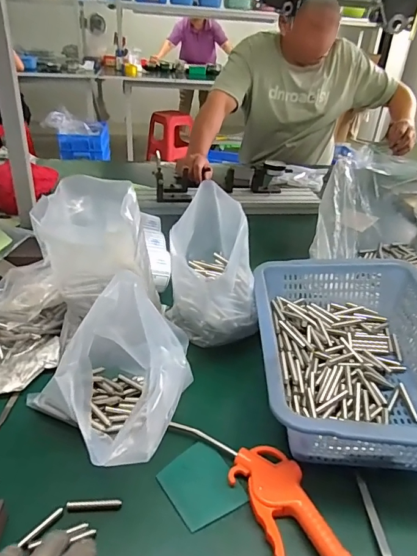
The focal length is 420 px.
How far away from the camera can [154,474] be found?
0.421 m

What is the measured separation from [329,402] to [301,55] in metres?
1.240

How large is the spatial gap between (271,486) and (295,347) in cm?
19.5

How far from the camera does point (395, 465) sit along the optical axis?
42.3cm

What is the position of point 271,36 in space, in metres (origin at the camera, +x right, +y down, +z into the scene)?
(0.222, -0.842, 1.446)

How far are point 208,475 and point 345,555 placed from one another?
13.9 cm

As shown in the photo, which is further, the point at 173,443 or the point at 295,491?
the point at 173,443

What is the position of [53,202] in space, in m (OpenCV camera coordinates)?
(-0.178, -0.087, 0.480)

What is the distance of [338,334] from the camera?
0.585 m

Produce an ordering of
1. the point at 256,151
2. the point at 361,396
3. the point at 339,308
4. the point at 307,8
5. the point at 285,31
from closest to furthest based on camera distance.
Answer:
1. the point at 361,396
2. the point at 339,308
3. the point at 307,8
4. the point at 285,31
5. the point at 256,151

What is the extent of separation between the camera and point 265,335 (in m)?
0.474

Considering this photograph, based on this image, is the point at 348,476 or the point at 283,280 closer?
the point at 348,476

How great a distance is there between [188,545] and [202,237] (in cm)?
37.0

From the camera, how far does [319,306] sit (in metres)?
0.625

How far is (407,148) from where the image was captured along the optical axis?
133.0 cm

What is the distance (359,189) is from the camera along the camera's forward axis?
89.1 centimetres

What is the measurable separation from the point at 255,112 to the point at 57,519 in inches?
56.24

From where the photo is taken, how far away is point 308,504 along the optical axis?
383 mm

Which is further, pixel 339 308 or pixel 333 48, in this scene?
pixel 333 48

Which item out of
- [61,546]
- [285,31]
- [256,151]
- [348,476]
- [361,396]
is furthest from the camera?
[256,151]

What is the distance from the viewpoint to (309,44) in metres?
1.317

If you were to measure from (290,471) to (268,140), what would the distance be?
4.356ft

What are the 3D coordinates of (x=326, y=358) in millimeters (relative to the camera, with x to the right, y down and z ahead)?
(153, 104, 541)
